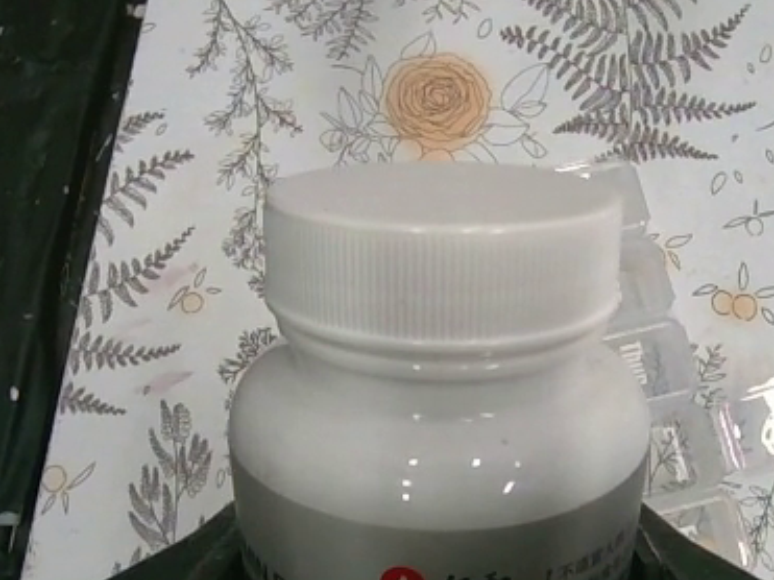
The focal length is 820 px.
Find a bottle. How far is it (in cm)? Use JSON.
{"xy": [437, 397], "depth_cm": 7.9}
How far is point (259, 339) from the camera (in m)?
0.28
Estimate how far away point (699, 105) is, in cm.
30.7
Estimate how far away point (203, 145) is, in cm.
29.4
